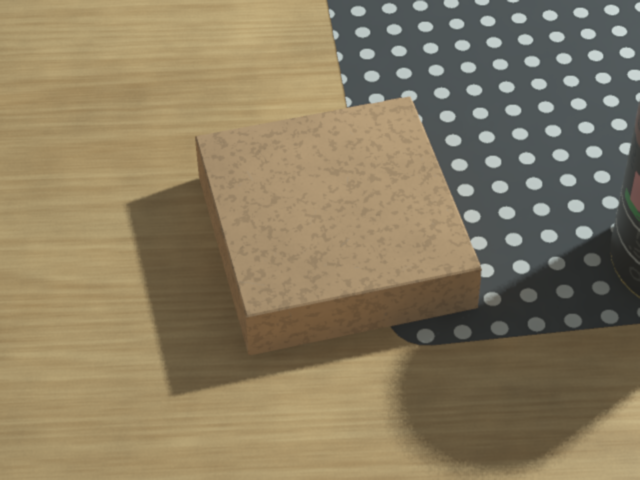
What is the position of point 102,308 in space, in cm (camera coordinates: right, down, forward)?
(-10.3, 3.2, 75.2)

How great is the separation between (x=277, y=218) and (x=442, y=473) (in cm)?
14.4

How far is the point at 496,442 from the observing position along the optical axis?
0.702 metres

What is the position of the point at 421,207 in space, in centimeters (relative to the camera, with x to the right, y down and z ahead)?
(4.8, -1.5, 75.0)

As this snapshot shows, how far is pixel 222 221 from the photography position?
74.5 cm

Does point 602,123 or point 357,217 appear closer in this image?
point 357,217

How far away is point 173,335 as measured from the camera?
2.431 feet

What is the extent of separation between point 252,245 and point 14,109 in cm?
18.0

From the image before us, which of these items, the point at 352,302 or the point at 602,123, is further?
the point at 602,123

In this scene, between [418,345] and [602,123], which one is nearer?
[418,345]

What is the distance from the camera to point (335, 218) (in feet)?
2.447

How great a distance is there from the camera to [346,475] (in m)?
0.691

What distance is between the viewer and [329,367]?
729mm

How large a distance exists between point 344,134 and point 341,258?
0.079 m

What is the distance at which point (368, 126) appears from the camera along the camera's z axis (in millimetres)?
785

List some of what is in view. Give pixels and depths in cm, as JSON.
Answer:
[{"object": "box", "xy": [335, 225], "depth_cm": 74.3}]

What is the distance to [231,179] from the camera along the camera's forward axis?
76.2cm

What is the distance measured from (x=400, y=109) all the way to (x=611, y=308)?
0.144m
